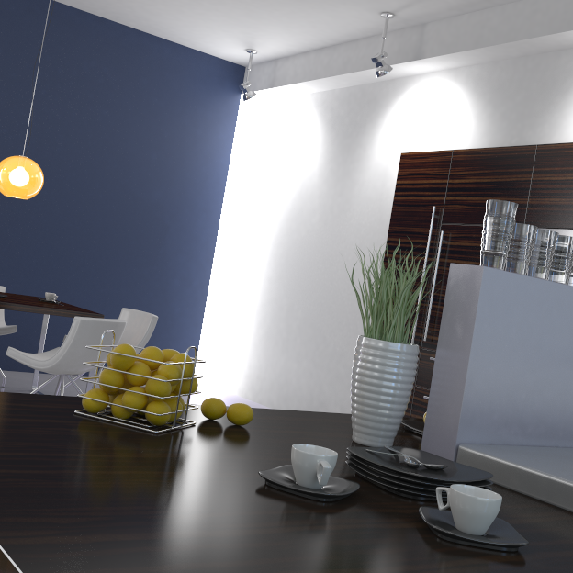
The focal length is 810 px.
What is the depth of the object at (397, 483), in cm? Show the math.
Opposite edges: (350, 467), (434, 493)
Real size ≈ 16.6 cm
Apparent size = √((434 − 350)² + (493 − 467)²) = 88 px
Distance = focal length × real size ÷ apparent size = 810 × 16.6 ÷ 88 = 152.8 cm
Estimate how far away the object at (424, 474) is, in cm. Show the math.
Opposite edges: (346, 453), (492, 477)
Real size ≈ 27.6 cm
Apparent size = √((492 − 346)² + (477 − 453)²) = 148 px
Distance = focal length × real size ÷ apparent size = 810 × 27.6 ÷ 148 = 151.1 cm
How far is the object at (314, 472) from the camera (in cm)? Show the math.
Opposite edges: (259, 471), (352, 492)
Real size ≈ 16.0 cm
Apparent size = √((352 − 259)² + (492 − 471)²) = 95 px
Distance = focal length × real size ÷ apparent size = 810 × 16.0 ÷ 95 = 136.4 cm
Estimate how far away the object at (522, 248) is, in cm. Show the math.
Opposite edges: (526, 224), (516, 273)
Real size ≈ 11.7 cm
Apparent size = √((526 − 516)² + (273 − 224)²) = 50 px
Distance = focal length × real size ÷ apparent size = 810 × 11.7 ÷ 50 = 189.5 cm
